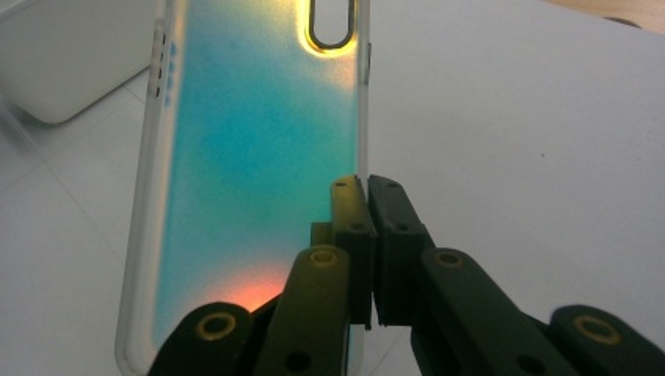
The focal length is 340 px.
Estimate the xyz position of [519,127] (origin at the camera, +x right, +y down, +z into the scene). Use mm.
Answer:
(133, -42, 241)

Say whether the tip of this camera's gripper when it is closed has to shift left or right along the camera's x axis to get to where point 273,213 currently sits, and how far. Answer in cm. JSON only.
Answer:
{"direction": "left", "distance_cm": 2.7}

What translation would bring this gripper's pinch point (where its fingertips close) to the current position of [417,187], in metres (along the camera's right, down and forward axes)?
(0.049, -0.007, 0.115)

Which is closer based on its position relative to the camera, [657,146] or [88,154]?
[657,146]

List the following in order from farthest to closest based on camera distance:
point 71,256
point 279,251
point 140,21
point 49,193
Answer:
point 140,21 > point 49,193 > point 71,256 > point 279,251

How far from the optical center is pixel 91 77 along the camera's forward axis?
0.30 meters

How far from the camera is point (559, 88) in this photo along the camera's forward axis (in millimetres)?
253

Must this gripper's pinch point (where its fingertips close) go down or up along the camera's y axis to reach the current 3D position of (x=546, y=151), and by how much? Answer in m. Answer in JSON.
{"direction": "up", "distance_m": 0.031}

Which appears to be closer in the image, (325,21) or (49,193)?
(49,193)

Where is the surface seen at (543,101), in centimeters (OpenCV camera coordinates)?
(15.6, -6.4, 25.0)

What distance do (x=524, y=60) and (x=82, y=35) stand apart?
35.7 centimetres

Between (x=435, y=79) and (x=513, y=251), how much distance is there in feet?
0.49

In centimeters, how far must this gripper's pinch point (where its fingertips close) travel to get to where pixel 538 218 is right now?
14.9

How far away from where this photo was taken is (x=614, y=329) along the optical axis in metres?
0.05

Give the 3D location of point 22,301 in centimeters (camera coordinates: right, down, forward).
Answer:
(-20.4, 7.6, 22.4)

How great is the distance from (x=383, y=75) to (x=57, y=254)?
280 millimetres

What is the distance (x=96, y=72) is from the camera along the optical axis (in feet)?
0.97

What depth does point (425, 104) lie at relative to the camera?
263 mm

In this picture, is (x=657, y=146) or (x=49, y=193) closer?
(x=657, y=146)

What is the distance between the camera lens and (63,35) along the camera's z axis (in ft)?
0.87

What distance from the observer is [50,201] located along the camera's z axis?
0.867 feet

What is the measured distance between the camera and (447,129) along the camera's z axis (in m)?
0.25

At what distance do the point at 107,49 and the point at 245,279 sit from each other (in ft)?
0.96

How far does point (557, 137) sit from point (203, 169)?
9.22 inches

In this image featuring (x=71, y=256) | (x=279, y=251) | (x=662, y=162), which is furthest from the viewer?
(x=71, y=256)

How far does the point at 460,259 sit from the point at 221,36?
10.3cm

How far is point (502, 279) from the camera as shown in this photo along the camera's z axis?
0.19 m
